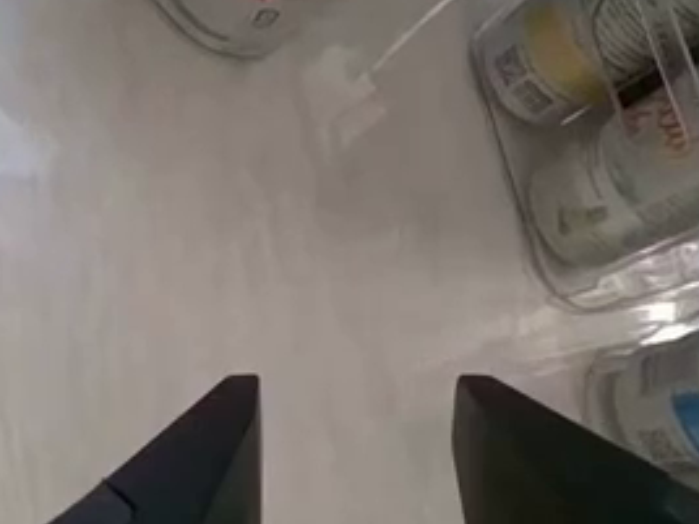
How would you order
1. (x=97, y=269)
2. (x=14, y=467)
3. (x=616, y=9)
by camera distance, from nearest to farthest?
(x=14, y=467) → (x=97, y=269) → (x=616, y=9)

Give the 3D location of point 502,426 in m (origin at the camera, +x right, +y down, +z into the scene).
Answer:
(0.016, 0.017, 0.089)

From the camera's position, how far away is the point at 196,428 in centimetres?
8.6

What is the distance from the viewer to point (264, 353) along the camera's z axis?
30.2cm

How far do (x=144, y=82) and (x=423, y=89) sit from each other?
0.134 m

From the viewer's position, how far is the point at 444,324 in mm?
350

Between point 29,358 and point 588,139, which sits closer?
point 29,358

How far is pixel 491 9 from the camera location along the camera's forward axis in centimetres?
43.3

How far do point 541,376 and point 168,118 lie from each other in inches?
7.47

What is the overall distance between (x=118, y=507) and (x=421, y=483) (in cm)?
26.3

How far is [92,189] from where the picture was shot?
0.287 m

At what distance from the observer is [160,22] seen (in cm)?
32.4

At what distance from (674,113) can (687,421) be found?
0.118 meters

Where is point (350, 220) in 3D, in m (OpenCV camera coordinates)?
(0.000, -0.017, 0.342)

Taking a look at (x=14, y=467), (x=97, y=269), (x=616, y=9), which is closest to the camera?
(x=14, y=467)

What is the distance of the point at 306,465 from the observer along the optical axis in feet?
0.973

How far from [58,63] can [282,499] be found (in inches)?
6.81

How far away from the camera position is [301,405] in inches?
11.93

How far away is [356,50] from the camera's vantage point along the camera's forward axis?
1.226 feet

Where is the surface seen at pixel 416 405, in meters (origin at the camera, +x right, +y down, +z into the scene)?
(0.025, 0.056, 0.329)

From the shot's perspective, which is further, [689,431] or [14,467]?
[689,431]

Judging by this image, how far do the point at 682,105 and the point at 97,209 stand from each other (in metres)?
0.212

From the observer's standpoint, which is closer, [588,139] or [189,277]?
[189,277]
